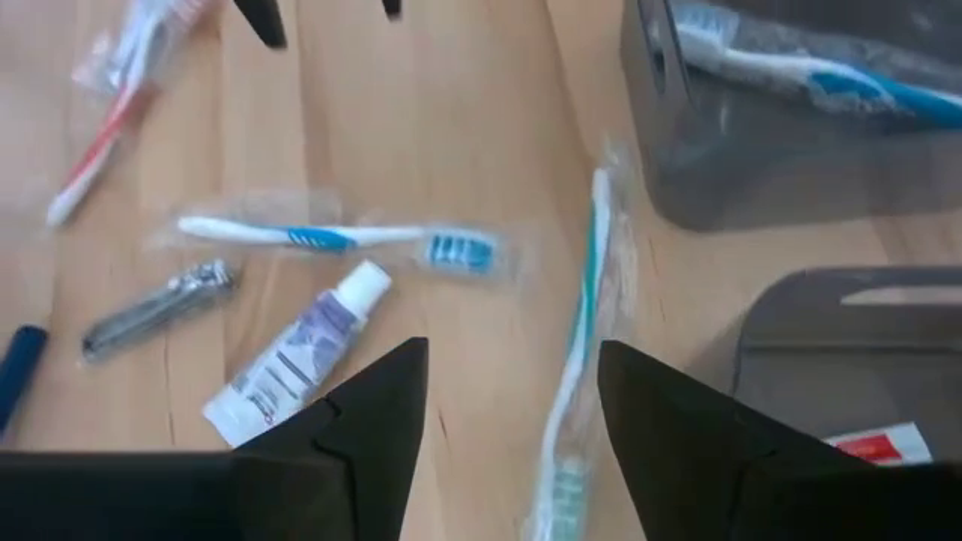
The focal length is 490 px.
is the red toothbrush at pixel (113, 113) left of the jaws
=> Yes
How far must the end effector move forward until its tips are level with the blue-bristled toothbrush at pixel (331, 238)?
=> Approximately 12.2 cm
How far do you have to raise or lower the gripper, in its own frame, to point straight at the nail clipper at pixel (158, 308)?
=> 3.9 cm down
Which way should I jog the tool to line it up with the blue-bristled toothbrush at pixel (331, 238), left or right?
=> Left
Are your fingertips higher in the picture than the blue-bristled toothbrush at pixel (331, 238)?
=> No
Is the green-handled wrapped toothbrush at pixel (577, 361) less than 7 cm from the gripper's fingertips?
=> No
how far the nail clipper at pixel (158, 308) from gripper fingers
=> Approximately 19.8 cm
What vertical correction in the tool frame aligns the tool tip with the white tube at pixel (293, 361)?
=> 5.1 cm down
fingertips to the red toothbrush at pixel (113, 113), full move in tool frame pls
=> 21.2 cm to the left, 4.5 cm up, 18.6 cm forward
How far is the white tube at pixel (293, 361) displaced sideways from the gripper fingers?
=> 8.8 cm to the left
